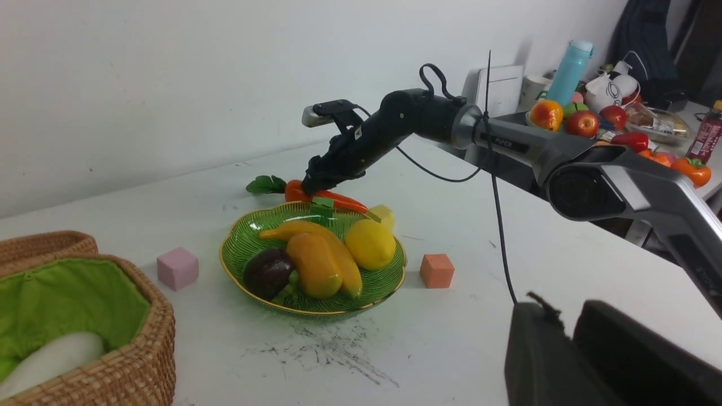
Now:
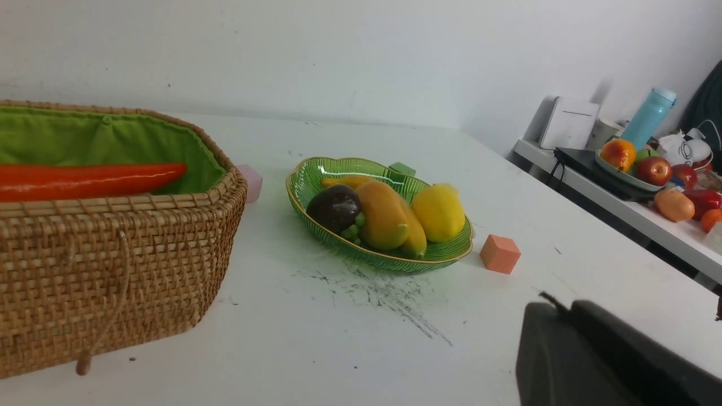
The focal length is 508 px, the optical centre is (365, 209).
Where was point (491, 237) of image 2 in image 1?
[425, 257]
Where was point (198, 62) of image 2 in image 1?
[114, 140]
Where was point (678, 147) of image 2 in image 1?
[605, 88]
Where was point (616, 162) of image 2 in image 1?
[545, 124]
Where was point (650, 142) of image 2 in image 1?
[579, 87]
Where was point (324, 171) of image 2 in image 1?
[256, 227]
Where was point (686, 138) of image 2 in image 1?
[612, 77]
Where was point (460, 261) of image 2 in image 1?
[400, 288]
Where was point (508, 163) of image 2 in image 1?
[444, 153]
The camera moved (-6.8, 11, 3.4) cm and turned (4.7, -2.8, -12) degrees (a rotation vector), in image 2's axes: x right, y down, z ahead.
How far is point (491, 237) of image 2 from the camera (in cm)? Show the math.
Same point in image 1: (425, 257)
Lens distortion: small
Corrected for the turn = (425, 257) rotated by (-4.7, 2.8, 12) degrees = (435, 314)
Shift in y = 314 - 237 = 77 px
Pixels from centre = 314 - 209 = 105 px
Depth = (focal length * move down - pixels from centre * move ahead) / shift = (508 * 11 - 105 * 3.4) / 77 = (5588 - 357) / 77 = 5231 / 77 = 67.9 cm
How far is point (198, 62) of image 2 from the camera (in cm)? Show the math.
Same point in image 1: (114, 140)
Lens distortion: small
Corrected for the turn = (114, 140) rotated by (-4.7, 2.8, 12) degrees = (161, 136)
Shift in y = 136 - 62 = 74 px
Pixels from centre = 136 - 209 = -73 px
Depth = (focal length * move down - pixels from centre * move ahead) / shift = (508 * 11 - (-73) * 3.4) / 74 = (5588 - (-248.2)) / 74 = 5836.2 / 74 = 78.9 cm
